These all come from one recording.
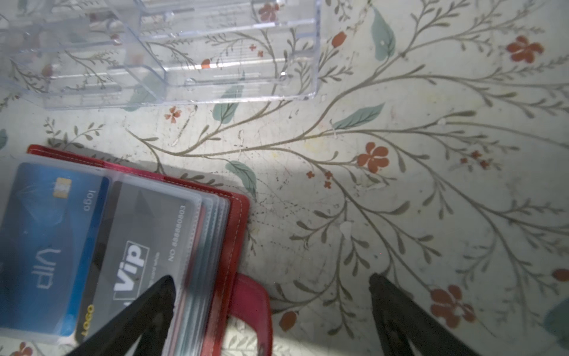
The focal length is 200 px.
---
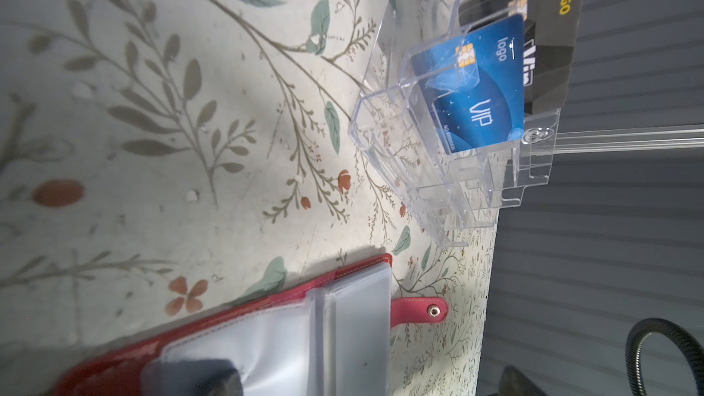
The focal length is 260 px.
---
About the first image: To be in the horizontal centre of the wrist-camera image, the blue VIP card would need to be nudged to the right.
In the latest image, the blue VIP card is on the right.
